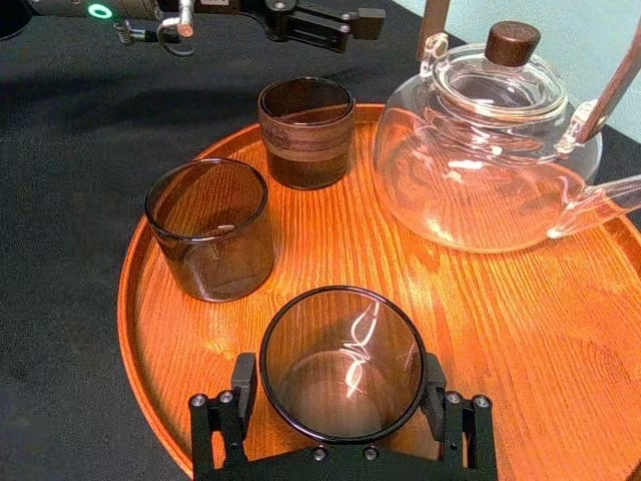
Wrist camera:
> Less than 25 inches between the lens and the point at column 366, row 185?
yes
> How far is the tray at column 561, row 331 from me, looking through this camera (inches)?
8.9 inches
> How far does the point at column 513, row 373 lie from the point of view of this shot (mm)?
210 millimetres
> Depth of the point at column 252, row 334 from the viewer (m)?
0.226 metres
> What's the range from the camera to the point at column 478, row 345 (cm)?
22.1 centimetres
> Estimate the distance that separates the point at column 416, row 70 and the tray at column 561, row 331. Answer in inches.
13.3 inches
